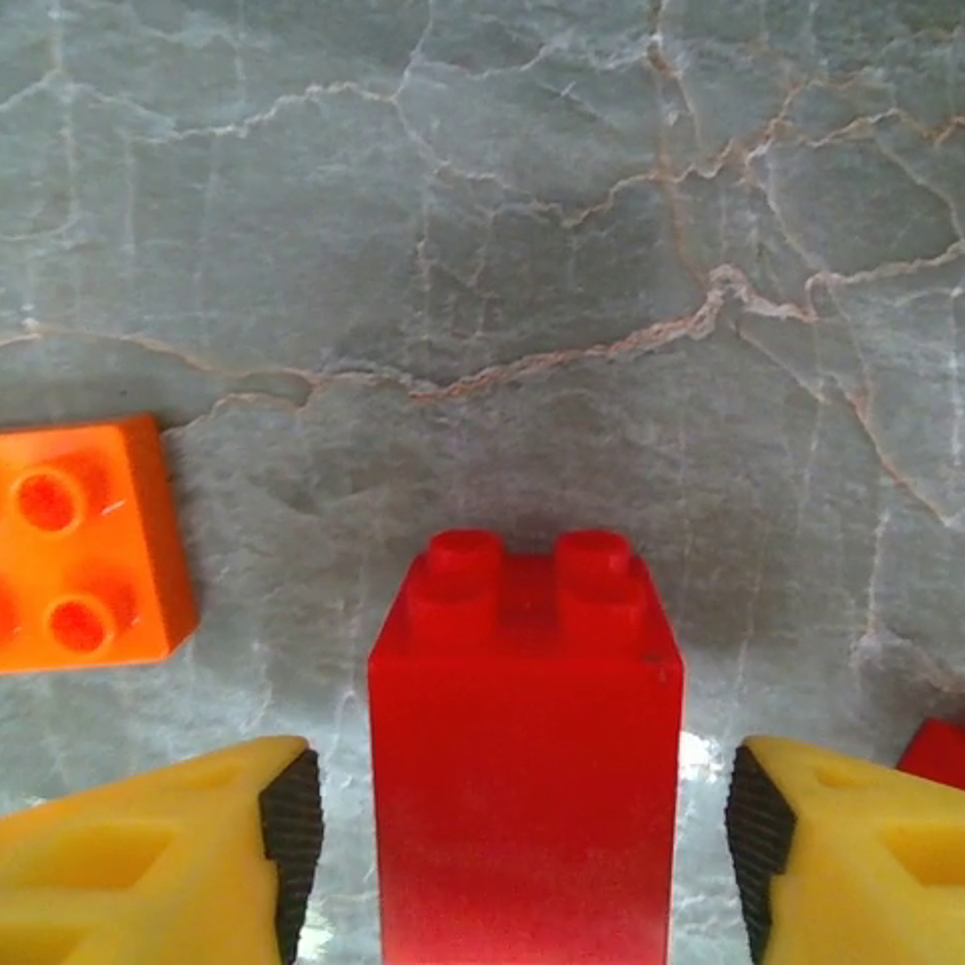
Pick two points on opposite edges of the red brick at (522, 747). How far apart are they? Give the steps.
Actual size ≈ 3.1 cm
Edges: (372, 747), (678, 747)
Apparent size = 678 - 372 = 306 px
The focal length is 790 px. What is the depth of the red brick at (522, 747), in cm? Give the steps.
Depth = focal length * actual size / apparent size = 790 * 3.1 / 306 = 8.0 cm
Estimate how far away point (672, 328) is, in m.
0.100
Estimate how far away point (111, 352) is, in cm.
10.2
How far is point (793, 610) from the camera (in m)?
0.108
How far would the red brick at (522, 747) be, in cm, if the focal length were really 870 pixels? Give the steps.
Depth = focal length * actual size / apparent size = 870 * 3.1 / 306 = 8.8 cm
